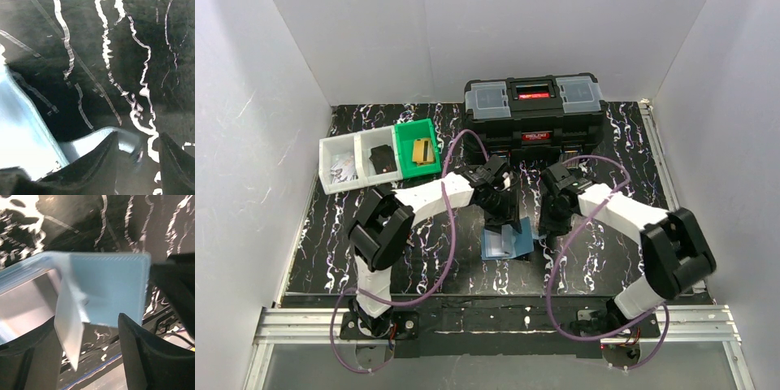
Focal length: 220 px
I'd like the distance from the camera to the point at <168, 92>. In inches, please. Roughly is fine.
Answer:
6 inches or so.
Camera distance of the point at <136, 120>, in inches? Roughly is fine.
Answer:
Approximately 7 inches.
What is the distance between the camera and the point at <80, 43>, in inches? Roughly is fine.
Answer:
About 6 inches from the camera.
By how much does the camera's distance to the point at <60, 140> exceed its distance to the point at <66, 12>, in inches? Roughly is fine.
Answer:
The point at <60, 140> sits 3 inches further back.
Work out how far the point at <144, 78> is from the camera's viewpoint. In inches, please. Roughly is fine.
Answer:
That's 6 inches.
